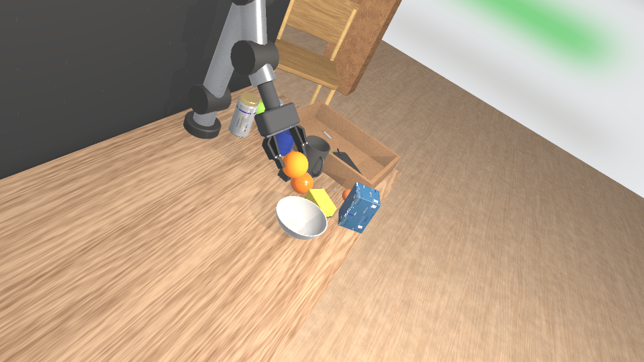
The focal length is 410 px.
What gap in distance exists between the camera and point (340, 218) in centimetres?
124.3

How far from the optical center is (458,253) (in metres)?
2.498

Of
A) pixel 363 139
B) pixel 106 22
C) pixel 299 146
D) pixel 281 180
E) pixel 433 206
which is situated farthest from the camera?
pixel 433 206

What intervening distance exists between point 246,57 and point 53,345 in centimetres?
73.3

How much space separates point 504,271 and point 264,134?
207.1cm

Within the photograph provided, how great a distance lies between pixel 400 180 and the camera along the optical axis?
2.875 metres

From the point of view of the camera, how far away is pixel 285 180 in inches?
50.82

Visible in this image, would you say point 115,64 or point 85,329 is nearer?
point 85,329

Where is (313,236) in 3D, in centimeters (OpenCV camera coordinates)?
(-2.4, 14.7, 108.1)

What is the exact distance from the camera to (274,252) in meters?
1.052

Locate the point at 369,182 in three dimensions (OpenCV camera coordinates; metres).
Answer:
(0.155, 0.004, 1.353)

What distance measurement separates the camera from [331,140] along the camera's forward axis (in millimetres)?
1612

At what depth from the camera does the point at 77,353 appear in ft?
2.289

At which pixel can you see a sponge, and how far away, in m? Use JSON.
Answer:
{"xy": [321, 201], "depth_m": 1.226}

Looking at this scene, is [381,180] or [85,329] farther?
[381,180]

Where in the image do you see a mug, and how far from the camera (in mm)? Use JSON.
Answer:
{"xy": [316, 155], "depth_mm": 1303}

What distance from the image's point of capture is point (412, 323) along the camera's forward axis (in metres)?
1.907

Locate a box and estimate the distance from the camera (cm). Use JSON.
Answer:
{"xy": [359, 207], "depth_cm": 119.6}

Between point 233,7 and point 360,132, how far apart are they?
72.6 centimetres

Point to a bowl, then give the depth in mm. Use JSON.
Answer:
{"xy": [300, 217], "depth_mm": 1185}

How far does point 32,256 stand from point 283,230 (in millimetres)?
548
